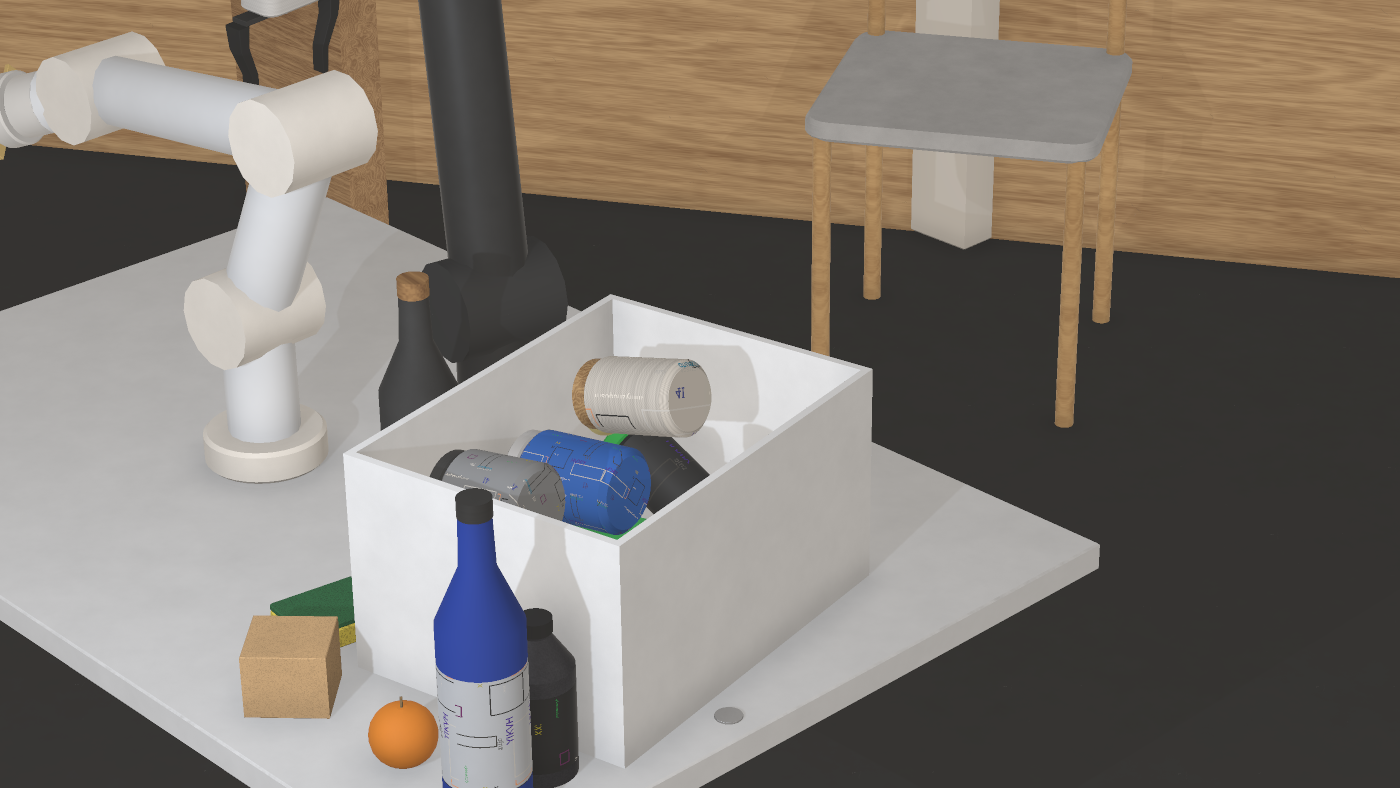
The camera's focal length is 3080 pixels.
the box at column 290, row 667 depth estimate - 2.70 meters
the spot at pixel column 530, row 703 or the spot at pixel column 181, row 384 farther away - the spot at pixel column 181, row 384
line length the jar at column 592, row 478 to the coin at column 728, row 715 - 0.25 meters
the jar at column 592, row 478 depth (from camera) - 2.79 meters
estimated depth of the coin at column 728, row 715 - 2.72 meters
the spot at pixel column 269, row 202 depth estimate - 2.96 meters
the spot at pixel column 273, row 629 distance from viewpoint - 2.74 meters
